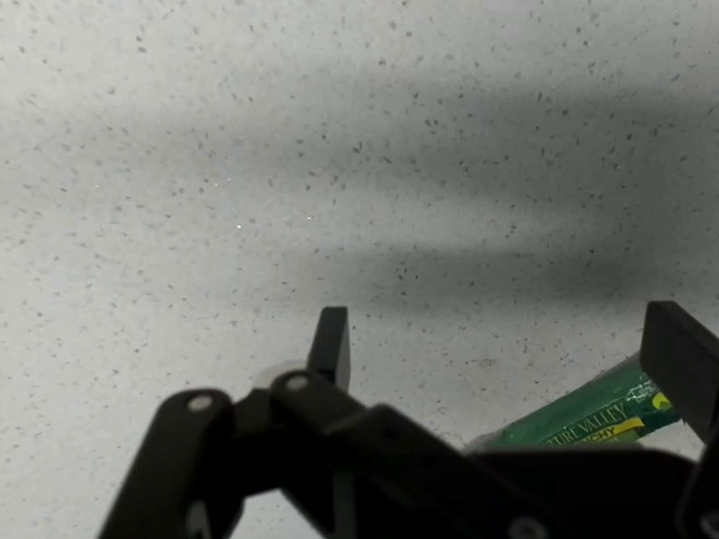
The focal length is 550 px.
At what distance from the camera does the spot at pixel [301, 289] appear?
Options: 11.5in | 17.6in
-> 11.5in
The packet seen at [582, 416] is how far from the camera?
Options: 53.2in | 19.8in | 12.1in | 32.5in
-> 12.1in
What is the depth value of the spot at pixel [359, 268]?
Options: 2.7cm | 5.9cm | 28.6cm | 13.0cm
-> 28.6cm
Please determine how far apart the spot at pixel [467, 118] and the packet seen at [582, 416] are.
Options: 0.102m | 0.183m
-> 0.183m
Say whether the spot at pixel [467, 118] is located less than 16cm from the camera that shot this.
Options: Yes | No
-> No
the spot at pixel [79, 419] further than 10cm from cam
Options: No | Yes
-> Yes
